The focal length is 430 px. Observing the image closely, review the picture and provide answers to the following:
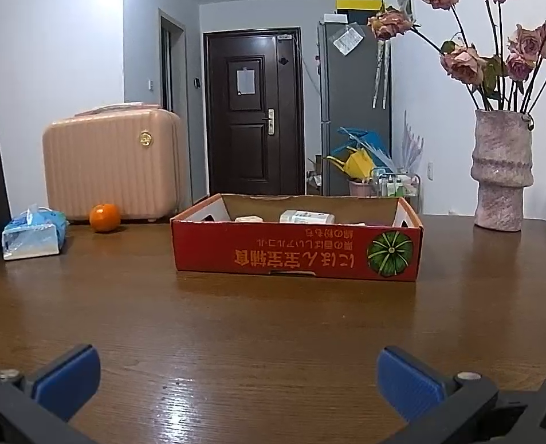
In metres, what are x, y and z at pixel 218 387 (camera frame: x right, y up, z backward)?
(-0.040, -0.126, -0.306)

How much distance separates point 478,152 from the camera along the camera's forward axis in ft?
2.584

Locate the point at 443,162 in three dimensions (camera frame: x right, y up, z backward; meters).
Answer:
(0.805, 0.287, -1.890)

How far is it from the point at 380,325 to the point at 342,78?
10.130 ft

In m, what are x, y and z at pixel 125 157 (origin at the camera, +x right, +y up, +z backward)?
(-0.299, 0.135, -0.830)

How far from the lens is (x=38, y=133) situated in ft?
9.816

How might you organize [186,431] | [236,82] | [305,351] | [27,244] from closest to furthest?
[186,431] < [305,351] < [27,244] < [236,82]

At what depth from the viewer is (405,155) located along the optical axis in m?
2.675

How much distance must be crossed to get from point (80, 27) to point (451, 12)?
262.0 cm

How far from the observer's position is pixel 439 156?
196.3 centimetres

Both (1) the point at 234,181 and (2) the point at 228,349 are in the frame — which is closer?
(2) the point at 228,349

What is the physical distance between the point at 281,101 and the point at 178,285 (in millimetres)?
4710

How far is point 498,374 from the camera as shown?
0.303 meters

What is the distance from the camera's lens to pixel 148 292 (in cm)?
49.7

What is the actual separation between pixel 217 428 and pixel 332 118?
10.545 feet

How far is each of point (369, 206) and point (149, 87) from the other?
3.190 meters

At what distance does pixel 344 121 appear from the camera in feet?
10.751

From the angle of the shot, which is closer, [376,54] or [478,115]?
[478,115]

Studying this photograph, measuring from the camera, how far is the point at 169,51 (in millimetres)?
4046

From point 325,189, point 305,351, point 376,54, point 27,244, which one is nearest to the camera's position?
point 305,351

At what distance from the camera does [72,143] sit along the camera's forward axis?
0.828m

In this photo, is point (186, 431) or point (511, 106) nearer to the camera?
point (186, 431)

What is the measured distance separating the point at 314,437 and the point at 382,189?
2106 mm
